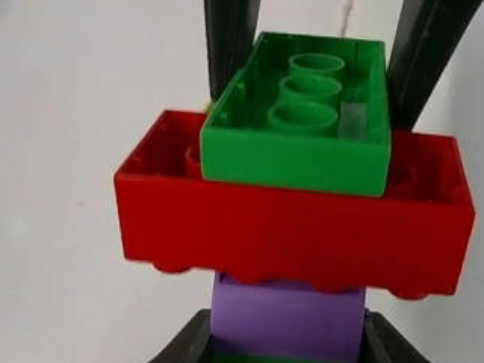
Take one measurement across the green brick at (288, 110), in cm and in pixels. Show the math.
True span ≈ 3.0 cm
Edge pixels: (216, 104), (388, 120)
Span in pixels = √((388 − 216)² + (120 − 104)²) = 173 px
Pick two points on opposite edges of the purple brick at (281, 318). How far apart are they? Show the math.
True span ≈ 3.0 cm
Edge pixels: (212, 312), (361, 327)
Span in pixels = √((361 − 212)² + (327 − 312)²) = 150 px
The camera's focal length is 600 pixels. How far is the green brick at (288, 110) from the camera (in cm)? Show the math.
Depth = focal length × true span ÷ span in pixels = 600 × 3.0 ÷ 173 = 10.4 cm
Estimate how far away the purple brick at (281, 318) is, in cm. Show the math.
Depth = focal length × true span ÷ span in pixels = 600 × 3.0 ÷ 150 = 12.0 cm
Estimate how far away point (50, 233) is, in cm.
50.6
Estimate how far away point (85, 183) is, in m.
0.495
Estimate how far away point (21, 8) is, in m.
0.653
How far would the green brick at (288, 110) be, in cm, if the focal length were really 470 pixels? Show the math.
Depth = focal length × true span ÷ span in pixels = 470 × 3.0 ÷ 173 = 8.2 cm
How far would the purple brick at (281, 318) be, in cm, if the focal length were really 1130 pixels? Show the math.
Depth = focal length × true span ÷ span in pixels = 1130 × 3.0 ÷ 150 = 22.6 cm
